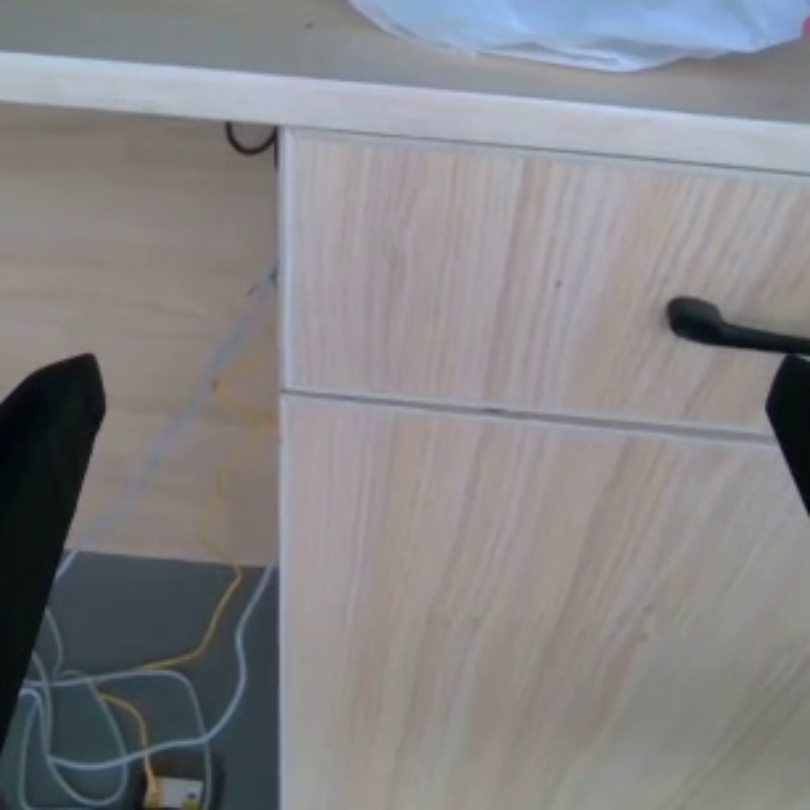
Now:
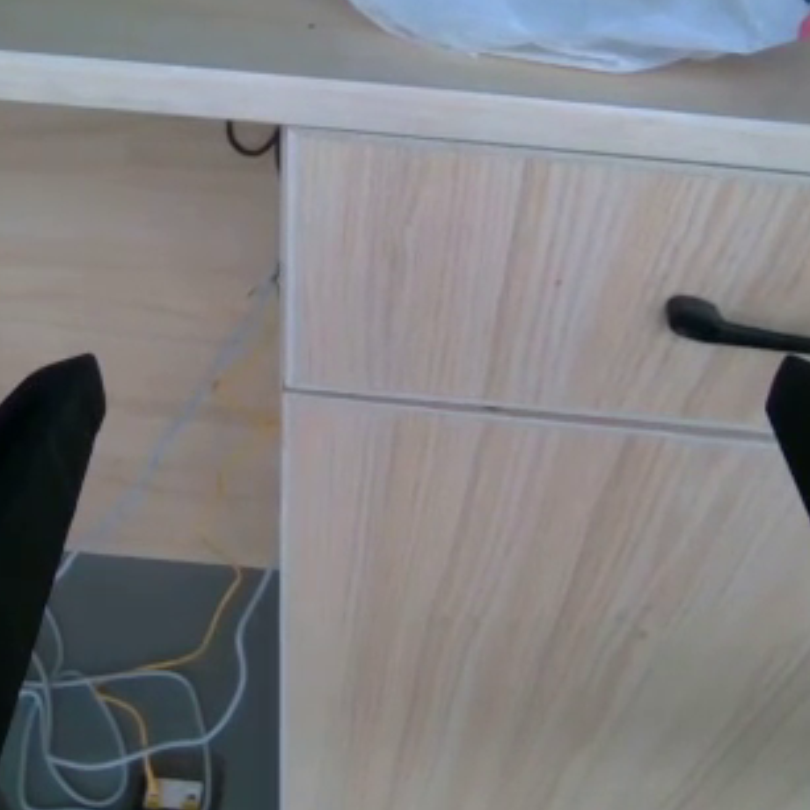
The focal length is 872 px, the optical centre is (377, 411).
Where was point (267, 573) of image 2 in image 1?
[267, 572]
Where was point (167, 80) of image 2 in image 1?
[162, 80]
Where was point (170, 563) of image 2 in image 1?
[169, 562]
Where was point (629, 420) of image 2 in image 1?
[629, 422]
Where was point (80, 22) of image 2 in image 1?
[74, 21]
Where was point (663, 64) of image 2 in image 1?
[664, 63]
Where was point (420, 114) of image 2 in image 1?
[418, 115]
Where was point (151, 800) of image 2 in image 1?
[152, 799]
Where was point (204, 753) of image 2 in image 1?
[204, 752]
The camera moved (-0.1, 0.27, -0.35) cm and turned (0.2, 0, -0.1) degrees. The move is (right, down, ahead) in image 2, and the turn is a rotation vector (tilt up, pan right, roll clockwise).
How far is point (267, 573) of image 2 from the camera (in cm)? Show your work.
In image 1: (267, 572)
Lens distortion: small
Without the rotation = (267, 572) rotated by (-0.2, 0, 0.1) degrees = (267, 575)
Shift in y = 575 - 573 = 2 px, too small to triangulate
Estimated depth ~ 126.2 cm
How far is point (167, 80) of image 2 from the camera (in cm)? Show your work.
In image 1: (162, 80)
Lens distortion: small
Without the rotation = (162, 80) rotated by (-0.2, 0, 0.1) degrees = (163, 83)
Shift in x = 163 - 167 = -4 px, too small to triangulate
Estimated depth ~ 31.1 cm
